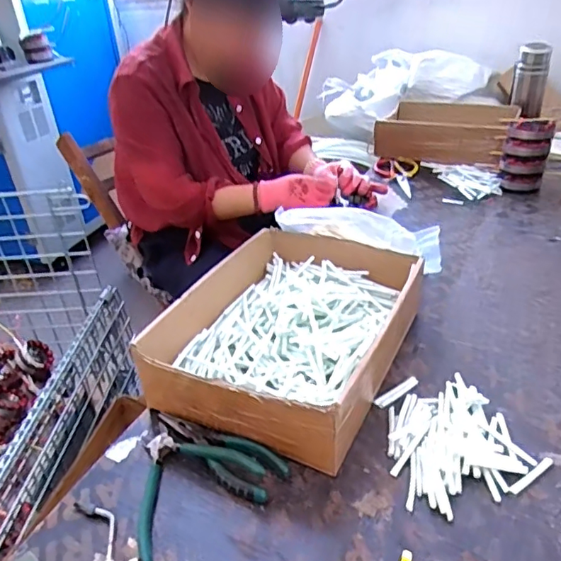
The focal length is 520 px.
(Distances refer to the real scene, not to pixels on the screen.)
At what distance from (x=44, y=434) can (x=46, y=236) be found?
1.520 ft

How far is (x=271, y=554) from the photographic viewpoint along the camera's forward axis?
440 mm

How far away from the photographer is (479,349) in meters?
0.653

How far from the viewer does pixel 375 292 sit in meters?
0.714

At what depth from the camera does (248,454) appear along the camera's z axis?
52.5 cm

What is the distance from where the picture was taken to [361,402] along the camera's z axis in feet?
1.849

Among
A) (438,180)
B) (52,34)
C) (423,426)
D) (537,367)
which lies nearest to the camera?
(423,426)

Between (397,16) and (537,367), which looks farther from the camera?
(397,16)

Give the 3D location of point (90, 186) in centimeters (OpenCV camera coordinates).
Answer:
(-44.6, -22.0, 122.2)

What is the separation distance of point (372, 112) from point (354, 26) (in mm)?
578

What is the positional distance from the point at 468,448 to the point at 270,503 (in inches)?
7.87

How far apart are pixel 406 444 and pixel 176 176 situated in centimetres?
71.1

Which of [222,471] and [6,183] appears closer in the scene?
[222,471]

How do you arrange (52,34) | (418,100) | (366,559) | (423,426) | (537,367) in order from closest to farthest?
(366,559)
(423,426)
(537,367)
(418,100)
(52,34)

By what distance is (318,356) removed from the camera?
23.87 inches

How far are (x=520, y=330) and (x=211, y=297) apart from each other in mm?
405

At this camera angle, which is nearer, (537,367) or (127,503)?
(127,503)

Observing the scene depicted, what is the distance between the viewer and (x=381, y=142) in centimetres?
121.9

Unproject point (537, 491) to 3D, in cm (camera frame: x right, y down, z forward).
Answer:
(23.6, 19.4, 47.8)

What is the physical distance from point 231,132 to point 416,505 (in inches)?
33.45

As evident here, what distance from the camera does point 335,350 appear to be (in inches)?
23.91

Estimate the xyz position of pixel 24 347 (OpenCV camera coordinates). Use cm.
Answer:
(-62.3, 16.3, 126.6)

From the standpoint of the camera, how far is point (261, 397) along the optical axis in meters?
0.480
